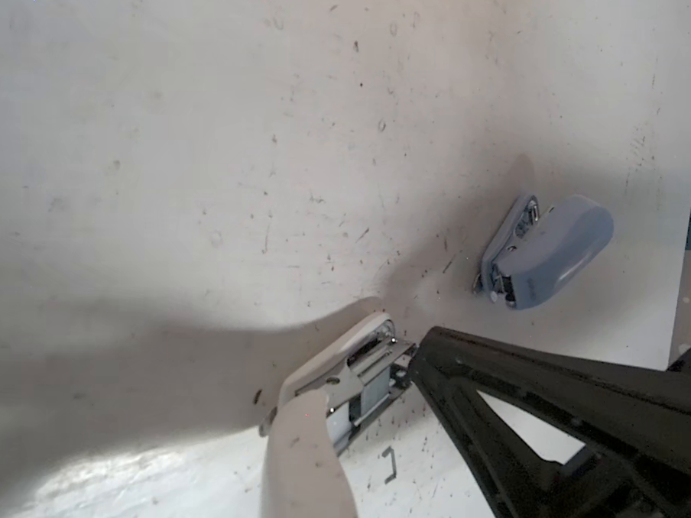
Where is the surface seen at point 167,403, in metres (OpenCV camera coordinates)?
(-0.044, 0.033, 0.121)

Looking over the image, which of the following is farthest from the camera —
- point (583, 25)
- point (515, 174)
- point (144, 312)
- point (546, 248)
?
point (583, 25)

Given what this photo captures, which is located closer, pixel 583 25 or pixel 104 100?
pixel 104 100

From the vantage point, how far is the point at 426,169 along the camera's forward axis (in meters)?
0.193

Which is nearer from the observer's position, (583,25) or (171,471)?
(171,471)

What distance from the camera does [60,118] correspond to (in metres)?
0.096

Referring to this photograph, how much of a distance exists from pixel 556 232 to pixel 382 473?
4.67 inches

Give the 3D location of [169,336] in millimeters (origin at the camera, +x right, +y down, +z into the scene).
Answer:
(-42, 17, 119)

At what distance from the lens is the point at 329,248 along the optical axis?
158mm

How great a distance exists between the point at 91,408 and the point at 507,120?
0.669 feet

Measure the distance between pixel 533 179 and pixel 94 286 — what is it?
223 mm

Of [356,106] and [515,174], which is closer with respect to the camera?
[356,106]

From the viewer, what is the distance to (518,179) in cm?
25.5

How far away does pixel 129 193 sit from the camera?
4.26 inches

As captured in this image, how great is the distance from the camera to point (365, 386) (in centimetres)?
15.6

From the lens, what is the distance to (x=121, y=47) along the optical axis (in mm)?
104

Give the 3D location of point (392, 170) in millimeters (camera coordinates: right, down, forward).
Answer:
(15, -27, 177)

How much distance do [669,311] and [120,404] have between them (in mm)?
605

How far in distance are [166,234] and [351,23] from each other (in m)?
0.082

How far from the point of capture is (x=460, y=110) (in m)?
0.208

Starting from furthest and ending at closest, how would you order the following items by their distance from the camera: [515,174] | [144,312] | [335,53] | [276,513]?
[515,174] > [335,53] > [144,312] > [276,513]

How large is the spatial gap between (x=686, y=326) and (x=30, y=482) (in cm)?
72.7

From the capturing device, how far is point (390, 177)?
177 mm
